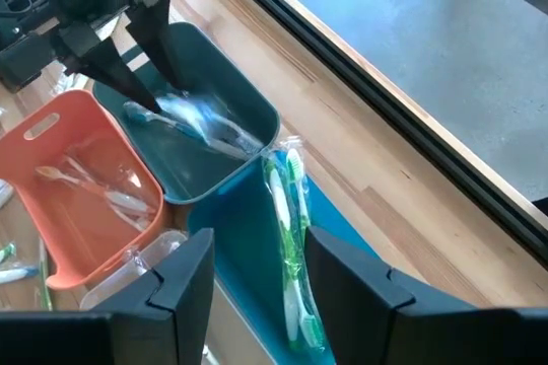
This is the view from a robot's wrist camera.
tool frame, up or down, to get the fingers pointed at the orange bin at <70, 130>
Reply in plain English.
For pointing at the orange bin at <70, 130>, the required vertical shift in the tool frame is down.
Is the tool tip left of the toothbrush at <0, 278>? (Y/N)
N
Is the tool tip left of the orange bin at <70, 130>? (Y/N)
N
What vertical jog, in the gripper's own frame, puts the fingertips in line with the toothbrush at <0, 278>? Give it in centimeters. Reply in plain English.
The TCP, moving up or down in the gripper's own frame to center on the toothbrush at <0, 278>, needs to go 19.3 cm down.
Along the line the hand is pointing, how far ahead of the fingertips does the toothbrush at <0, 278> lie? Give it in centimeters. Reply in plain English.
Ignoring sideways offset, the toothbrush at <0, 278> is ahead of the fingertips along the tool axis by 23.5 cm.
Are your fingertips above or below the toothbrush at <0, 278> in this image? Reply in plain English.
The fingertips appear above the toothbrush at <0, 278> in the image.
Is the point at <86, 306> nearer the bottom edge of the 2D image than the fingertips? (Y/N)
Y.
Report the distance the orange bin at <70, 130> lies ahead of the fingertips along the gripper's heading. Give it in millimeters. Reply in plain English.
The forward distance from the fingertips along the gripper's axis to the orange bin at <70, 130> is 319 mm.
